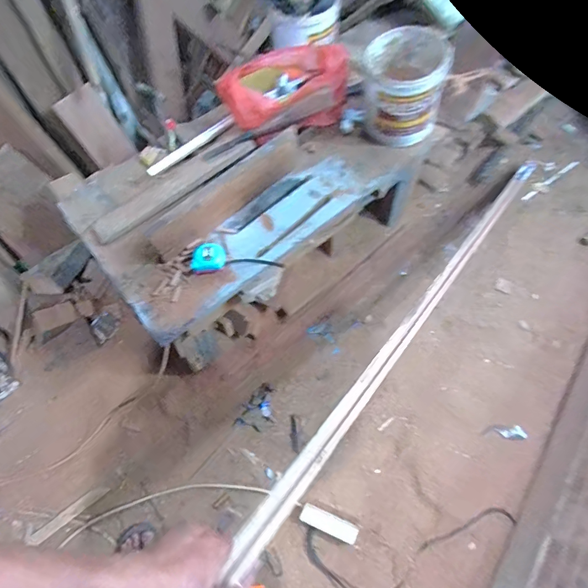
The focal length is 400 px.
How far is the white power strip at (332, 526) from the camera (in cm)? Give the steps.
Opposite edges: (301, 510), (357, 537)
Actual size ≈ 16.9 cm
Apparent size = sqrt((357 - 301)^2 + (537 - 510)^2) = 62 px
Depth = focal length * actual size / apparent size = 400 * 16.9 / 62 = 109.0 cm
